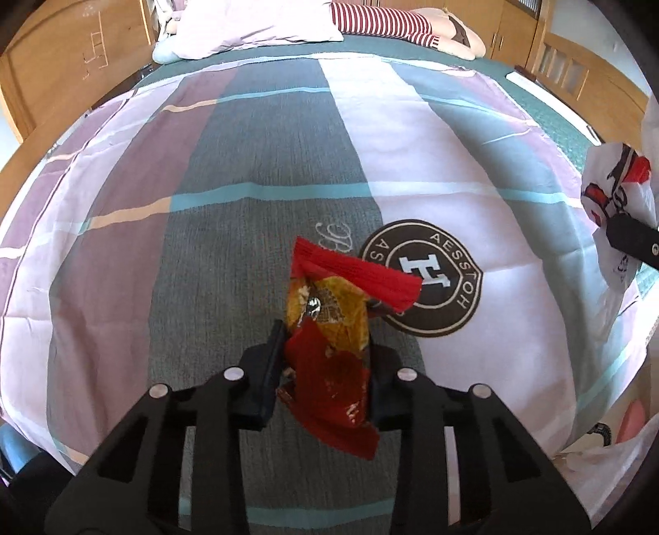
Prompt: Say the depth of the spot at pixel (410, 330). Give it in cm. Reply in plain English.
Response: The camera sees the spot at pixel (410, 330) at a depth of 12.8 cm.

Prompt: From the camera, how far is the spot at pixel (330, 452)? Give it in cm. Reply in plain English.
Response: The camera is separated from the spot at pixel (330, 452) by 9.7 cm.

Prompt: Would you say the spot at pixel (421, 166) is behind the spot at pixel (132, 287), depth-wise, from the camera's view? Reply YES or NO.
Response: YES

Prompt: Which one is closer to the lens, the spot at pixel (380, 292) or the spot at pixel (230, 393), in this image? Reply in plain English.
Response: From the camera's viewpoint, the closer of the spot at pixel (380, 292) and the spot at pixel (230, 393) is the spot at pixel (230, 393).

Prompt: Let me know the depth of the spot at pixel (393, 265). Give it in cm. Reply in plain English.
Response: Seen from the camera, the spot at pixel (393, 265) lies at a depth of 14.9 cm.

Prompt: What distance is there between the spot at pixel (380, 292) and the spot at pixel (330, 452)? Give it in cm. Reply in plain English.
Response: The direct distance between the spot at pixel (380, 292) and the spot at pixel (330, 452) works out to 8.2 cm.

